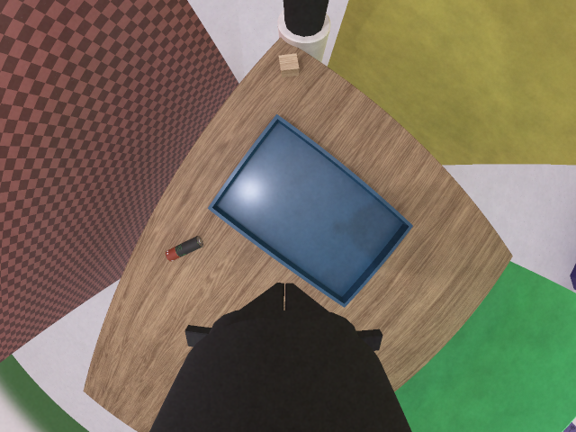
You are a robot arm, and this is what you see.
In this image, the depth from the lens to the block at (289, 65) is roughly 33.6 centimetres.
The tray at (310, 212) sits 39.7 centimetres from the camera.
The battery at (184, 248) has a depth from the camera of 39.3 centimetres.
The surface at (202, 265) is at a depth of 41.9 centimetres.
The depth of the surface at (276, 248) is 40.8 centimetres.
